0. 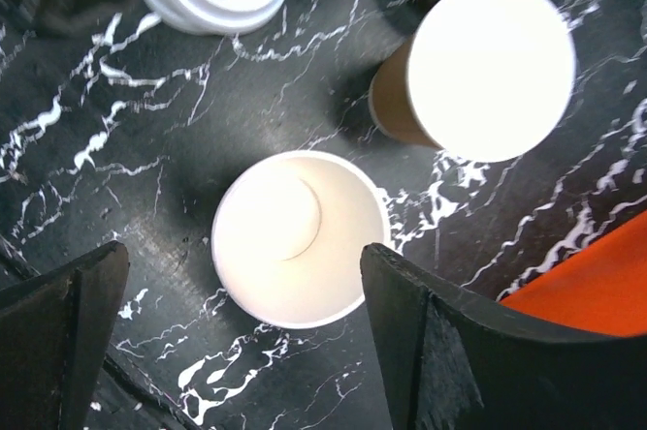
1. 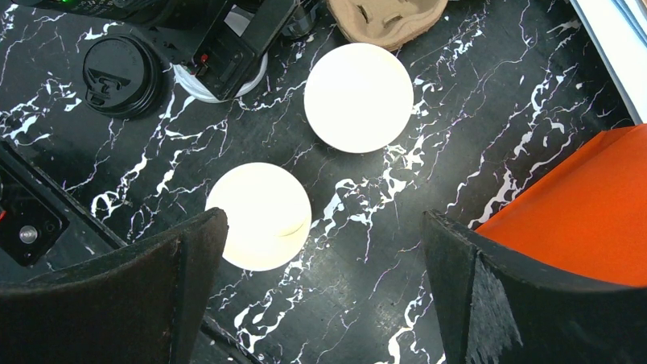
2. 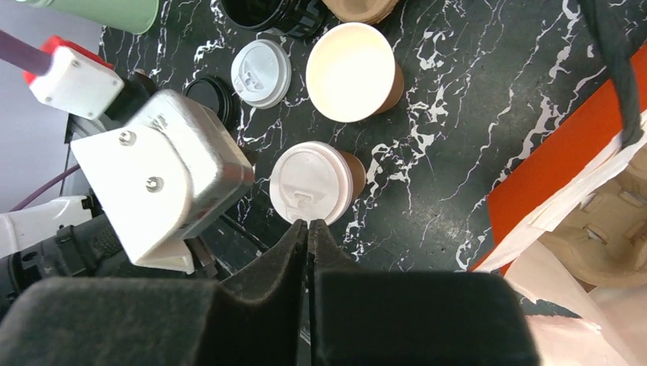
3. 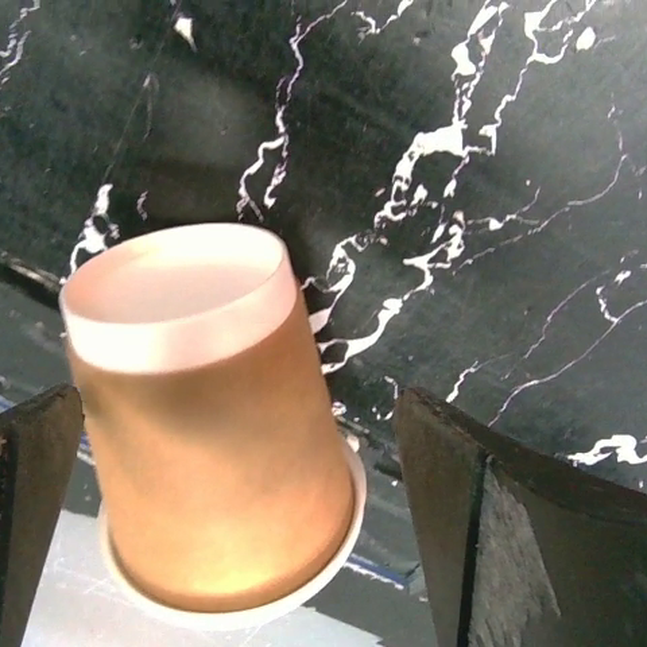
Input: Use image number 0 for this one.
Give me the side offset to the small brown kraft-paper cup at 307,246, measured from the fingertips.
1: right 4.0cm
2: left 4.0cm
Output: 1
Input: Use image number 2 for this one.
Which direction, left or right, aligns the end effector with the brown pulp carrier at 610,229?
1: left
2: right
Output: 2
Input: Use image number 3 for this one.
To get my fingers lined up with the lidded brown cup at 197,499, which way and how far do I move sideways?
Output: Left 1.0cm.
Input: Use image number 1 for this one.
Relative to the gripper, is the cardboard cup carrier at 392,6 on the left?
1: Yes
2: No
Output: 2
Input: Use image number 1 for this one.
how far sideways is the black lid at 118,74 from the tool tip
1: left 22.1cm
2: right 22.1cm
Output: 1
